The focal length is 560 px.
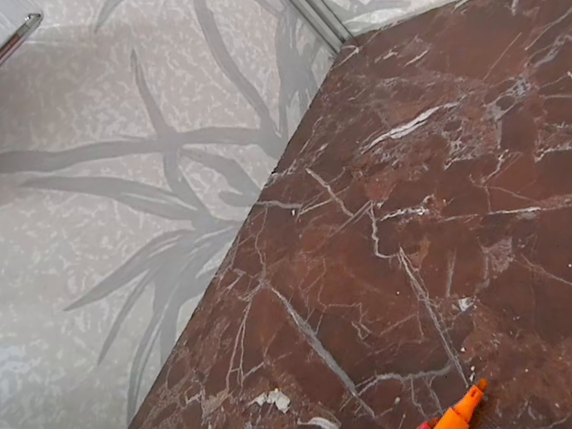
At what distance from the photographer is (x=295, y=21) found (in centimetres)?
83.5

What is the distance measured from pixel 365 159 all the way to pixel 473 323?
251 millimetres

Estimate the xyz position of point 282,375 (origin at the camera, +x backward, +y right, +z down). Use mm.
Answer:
(-508, -1, 130)

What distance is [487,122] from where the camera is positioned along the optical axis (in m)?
0.49

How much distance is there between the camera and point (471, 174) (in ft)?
1.54

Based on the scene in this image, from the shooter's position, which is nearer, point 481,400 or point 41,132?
point 481,400

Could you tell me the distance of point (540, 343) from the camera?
34.5 cm

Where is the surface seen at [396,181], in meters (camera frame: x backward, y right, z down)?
(-0.539, 0.108, -0.032)

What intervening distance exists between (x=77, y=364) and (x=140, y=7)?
41.5 centimetres

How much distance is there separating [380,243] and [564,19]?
0.26 metres

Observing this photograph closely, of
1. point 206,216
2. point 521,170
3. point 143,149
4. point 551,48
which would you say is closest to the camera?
point 521,170

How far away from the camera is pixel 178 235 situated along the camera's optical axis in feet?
2.46

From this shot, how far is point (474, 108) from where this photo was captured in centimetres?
51.4

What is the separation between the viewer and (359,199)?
0.57m

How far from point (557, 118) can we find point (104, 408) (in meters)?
0.59

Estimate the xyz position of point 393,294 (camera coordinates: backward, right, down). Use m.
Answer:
(-0.460, 0.089, 0.059)

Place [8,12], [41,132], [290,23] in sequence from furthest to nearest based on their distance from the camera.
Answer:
[290,23] > [41,132] > [8,12]

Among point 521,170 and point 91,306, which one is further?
point 91,306

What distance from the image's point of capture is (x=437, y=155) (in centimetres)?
51.4

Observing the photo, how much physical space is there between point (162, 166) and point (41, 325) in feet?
0.72

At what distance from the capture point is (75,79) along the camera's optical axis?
26.47 inches

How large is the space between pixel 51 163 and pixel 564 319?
55.8 centimetres
